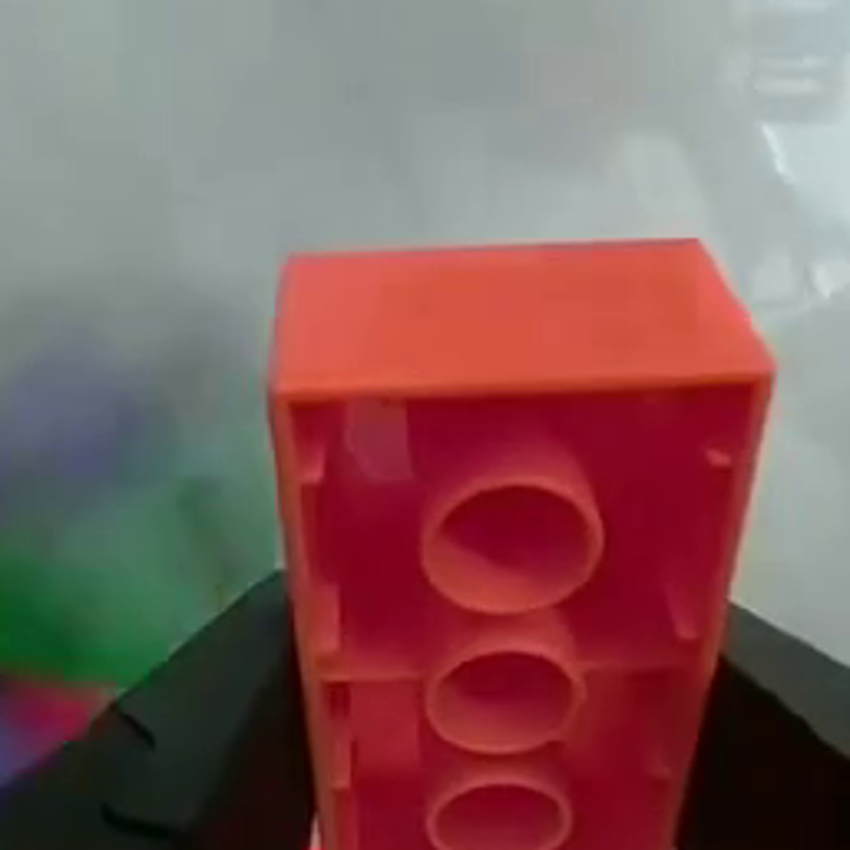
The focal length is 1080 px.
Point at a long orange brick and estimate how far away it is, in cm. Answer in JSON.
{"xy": [514, 550], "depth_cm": 7.7}
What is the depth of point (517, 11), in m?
0.200
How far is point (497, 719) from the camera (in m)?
0.085
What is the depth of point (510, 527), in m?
0.076
